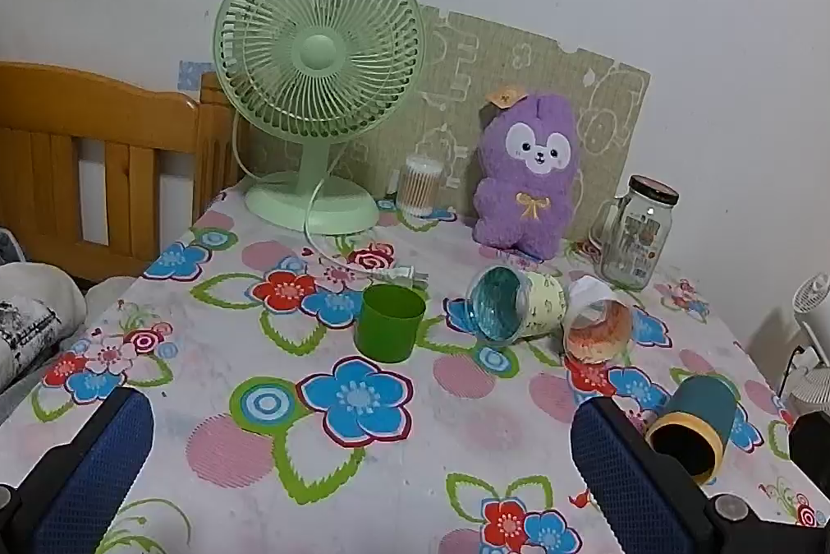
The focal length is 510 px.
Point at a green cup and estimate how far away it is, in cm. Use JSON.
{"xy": [392, 321], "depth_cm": 38.6}
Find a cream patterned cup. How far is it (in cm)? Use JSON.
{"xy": [519, 313], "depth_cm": 43.4}
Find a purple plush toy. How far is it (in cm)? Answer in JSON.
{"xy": [523, 184], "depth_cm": 62.3}
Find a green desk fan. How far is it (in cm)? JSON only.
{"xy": [318, 85], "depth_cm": 48.7}
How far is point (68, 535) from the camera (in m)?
0.067
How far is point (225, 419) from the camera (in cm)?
31.6
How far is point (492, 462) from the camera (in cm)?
31.9
